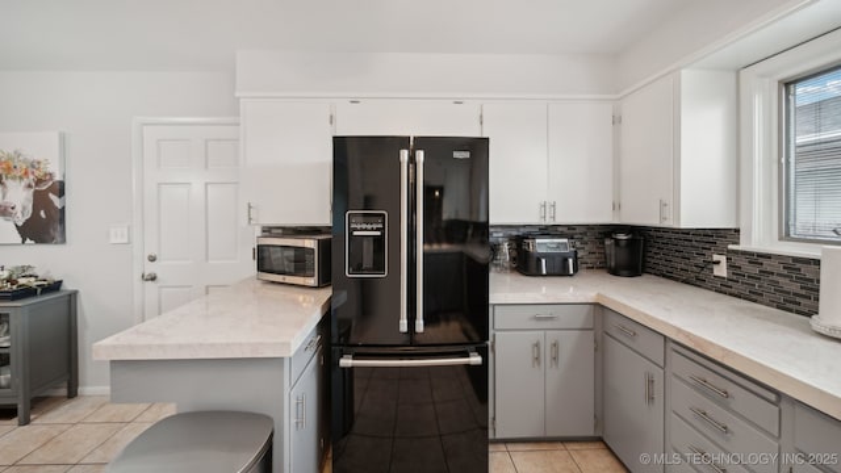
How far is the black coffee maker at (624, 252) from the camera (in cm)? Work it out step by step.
Endpoints: (624, 232), (624, 276)
Actual span ≈ 29.8 cm
Span in pixels = 276 - 232 = 44 px
Focal length ≈ 370 px
Depth = focal length * actual span / span in pixels = 370 * 29.8 / 44 = 250.6 cm
